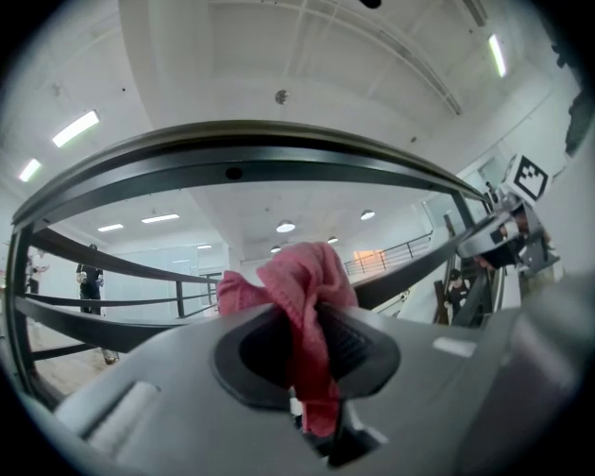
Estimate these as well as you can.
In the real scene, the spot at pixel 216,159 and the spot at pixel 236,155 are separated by 0.02 m, point to point.
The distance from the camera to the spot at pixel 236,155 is 0.13 m.
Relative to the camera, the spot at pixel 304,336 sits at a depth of 0.10 m.
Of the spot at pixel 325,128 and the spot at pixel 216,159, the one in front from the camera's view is the spot at pixel 216,159.
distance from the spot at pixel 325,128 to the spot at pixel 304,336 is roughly 0.24 m
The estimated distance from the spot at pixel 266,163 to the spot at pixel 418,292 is 2.98 m.
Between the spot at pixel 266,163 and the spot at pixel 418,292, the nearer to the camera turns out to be the spot at pixel 266,163.
